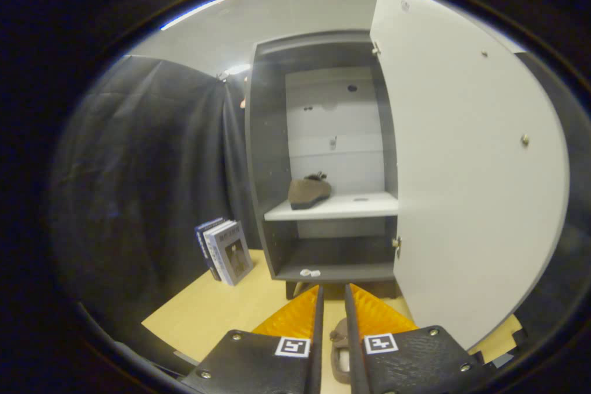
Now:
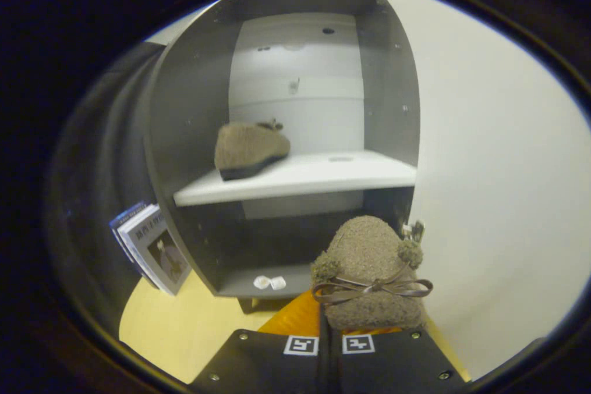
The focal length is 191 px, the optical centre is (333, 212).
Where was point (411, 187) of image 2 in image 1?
[396, 217]
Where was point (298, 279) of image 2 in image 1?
[328, 272]
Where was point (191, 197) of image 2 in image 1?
[273, 216]
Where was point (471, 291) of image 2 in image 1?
[420, 275]
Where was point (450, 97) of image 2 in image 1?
[407, 162]
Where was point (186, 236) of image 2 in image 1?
[266, 239]
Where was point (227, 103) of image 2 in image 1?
[288, 154]
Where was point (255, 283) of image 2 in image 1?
[301, 272]
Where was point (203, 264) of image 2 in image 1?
[272, 258]
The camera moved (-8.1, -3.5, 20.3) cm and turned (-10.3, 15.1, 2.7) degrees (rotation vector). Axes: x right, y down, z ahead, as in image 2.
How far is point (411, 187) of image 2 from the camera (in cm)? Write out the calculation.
Match in image 1: (396, 217)
Lens distortion: too large to triangulate
Depth: about 26.4 cm
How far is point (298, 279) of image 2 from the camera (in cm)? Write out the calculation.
Match in image 1: (328, 272)
Lens distortion: too large to triangulate
Depth: about 30.8 cm
